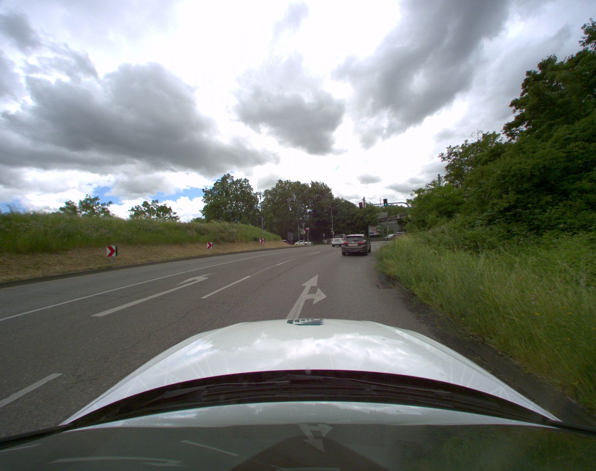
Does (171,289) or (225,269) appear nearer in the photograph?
(171,289)

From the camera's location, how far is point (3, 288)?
6.70 meters

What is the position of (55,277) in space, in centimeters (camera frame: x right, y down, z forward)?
(-880, 153, 797)

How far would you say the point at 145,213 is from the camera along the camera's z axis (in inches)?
1534

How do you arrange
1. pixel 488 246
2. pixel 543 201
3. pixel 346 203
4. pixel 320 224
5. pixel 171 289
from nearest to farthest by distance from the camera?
pixel 171 289 → pixel 488 246 → pixel 543 201 → pixel 346 203 → pixel 320 224

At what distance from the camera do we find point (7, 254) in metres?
9.12

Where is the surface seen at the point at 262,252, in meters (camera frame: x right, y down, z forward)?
(-3.72, 1.71, 21.05)

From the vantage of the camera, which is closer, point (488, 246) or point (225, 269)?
point (488, 246)

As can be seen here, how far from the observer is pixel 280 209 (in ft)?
215

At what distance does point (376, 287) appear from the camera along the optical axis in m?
6.51

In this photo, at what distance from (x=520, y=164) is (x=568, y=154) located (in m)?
2.21

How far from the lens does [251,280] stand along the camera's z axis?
753cm

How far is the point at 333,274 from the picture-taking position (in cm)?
869

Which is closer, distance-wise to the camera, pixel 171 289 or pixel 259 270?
pixel 171 289

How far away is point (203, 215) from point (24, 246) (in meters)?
41.2

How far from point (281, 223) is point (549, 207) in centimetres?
6309

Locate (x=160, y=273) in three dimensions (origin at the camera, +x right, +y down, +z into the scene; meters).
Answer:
(-5.88, 1.60, 9.27)

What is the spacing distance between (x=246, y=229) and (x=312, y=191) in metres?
39.6

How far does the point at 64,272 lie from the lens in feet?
27.6

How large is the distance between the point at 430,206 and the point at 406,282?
22663 mm

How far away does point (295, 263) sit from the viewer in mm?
12128

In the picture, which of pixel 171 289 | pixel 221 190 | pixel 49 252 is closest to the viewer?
pixel 171 289

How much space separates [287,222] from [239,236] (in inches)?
1499
